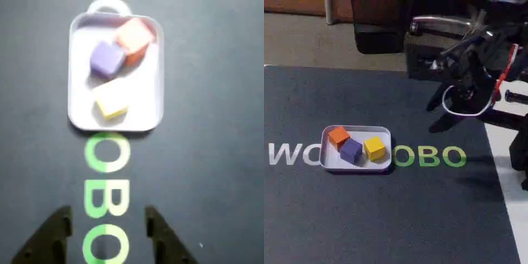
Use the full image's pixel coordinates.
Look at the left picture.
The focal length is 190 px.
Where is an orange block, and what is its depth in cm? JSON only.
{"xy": [133, 36], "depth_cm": 16.8}
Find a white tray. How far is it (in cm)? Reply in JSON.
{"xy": [156, 82], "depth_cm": 18.5}
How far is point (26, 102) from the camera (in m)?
0.165
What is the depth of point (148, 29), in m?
0.186
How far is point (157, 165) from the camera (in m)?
0.177
